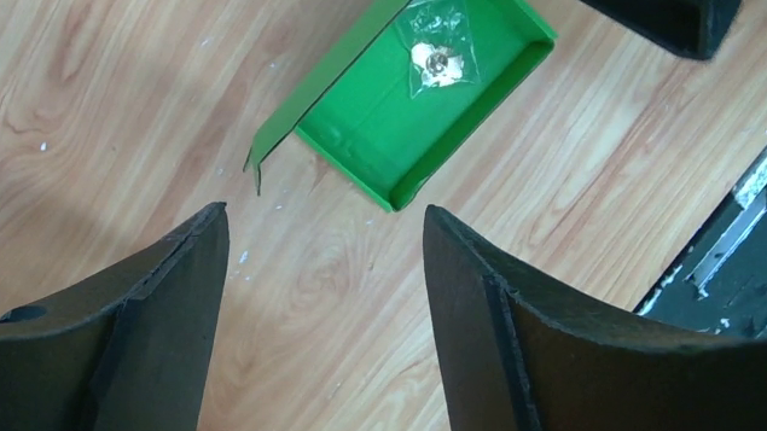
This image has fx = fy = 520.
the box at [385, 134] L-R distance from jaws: 3 centimeters right
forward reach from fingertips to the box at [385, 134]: 12 centimeters
